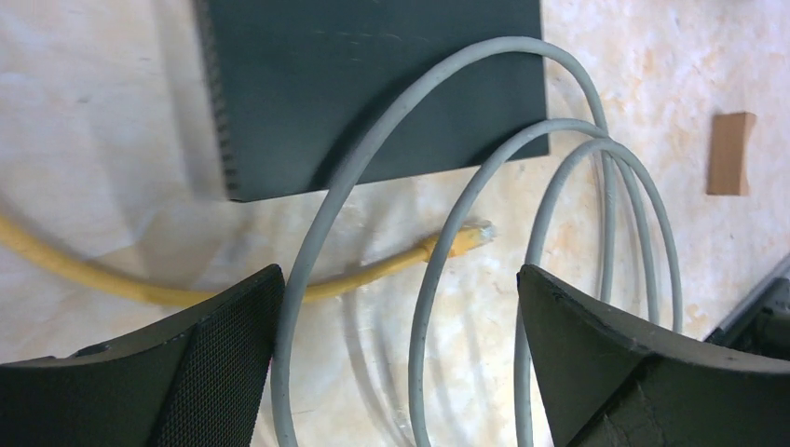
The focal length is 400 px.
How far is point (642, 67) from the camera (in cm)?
30.2
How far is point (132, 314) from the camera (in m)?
0.14
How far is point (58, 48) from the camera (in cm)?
12.2
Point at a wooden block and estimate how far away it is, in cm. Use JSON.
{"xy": [728, 183], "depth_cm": 36.6}
